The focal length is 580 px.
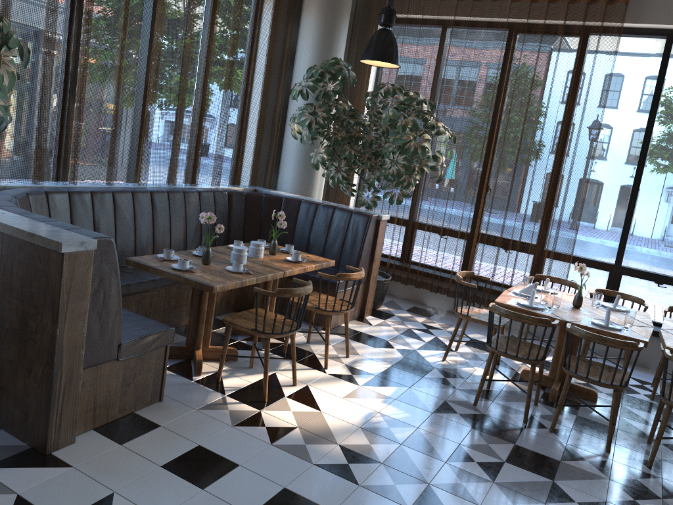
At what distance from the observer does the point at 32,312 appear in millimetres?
3038

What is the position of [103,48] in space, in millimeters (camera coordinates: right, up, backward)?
(-1973, 1513, -4932)

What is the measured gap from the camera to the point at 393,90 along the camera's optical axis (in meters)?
6.37

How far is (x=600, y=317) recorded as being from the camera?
481 cm

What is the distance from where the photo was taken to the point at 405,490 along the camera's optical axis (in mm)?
3251

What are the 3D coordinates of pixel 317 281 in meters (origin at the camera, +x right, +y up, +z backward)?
(-0.19, -0.54, -5.81)

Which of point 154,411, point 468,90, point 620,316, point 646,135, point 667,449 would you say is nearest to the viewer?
point 154,411

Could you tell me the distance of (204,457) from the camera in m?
3.27

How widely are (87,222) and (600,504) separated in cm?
414

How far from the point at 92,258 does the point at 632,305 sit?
499 centimetres

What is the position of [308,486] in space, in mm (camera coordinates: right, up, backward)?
(-151, -1399, -3144)

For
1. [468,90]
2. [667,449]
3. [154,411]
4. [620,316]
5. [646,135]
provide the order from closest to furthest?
[154,411] → [667,449] → [620,316] → [646,135] → [468,90]

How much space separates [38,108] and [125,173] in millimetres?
1039

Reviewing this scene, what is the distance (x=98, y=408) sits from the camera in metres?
3.37

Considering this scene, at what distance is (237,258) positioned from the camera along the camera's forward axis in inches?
182

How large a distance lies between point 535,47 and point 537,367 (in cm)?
342

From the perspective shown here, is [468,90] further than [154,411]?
Yes

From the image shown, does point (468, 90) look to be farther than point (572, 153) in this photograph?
Yes

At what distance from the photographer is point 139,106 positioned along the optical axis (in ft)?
19.0

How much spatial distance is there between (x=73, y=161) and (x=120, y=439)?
8.31 ft

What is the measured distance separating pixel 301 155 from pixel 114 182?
250 cm

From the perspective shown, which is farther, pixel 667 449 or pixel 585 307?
pixel 585 307

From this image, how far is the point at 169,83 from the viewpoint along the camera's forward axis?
221 inches
